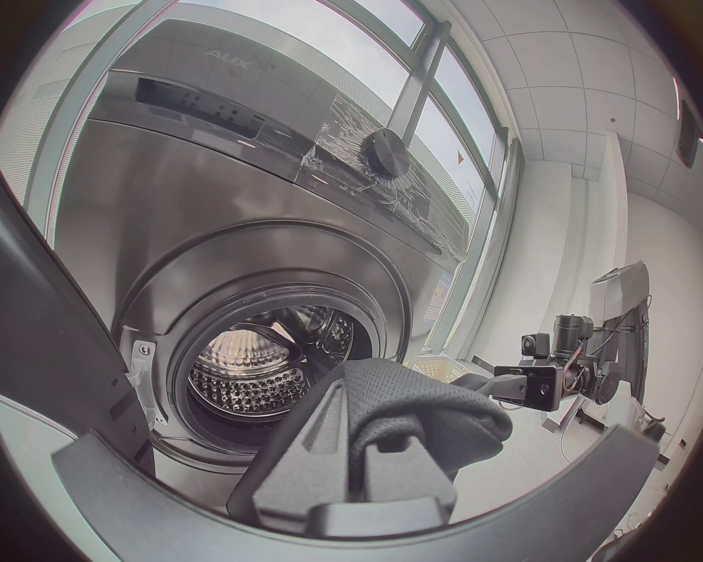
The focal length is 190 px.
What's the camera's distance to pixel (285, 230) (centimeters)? 16.9
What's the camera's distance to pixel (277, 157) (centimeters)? 13.7
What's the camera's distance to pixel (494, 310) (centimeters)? 184.9
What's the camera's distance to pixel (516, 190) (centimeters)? 177.7
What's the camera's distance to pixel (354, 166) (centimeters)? 17.3
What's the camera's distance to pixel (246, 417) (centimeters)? 28.6
